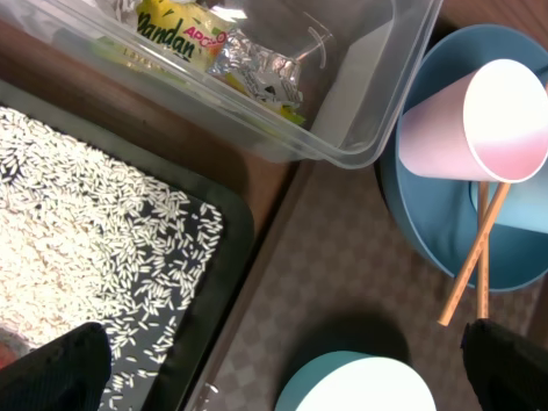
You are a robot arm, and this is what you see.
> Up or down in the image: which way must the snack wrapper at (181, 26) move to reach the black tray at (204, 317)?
down
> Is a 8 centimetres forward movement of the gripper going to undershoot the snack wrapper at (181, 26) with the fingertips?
yes
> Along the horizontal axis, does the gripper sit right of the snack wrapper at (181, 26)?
yes
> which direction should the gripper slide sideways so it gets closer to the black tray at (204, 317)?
left
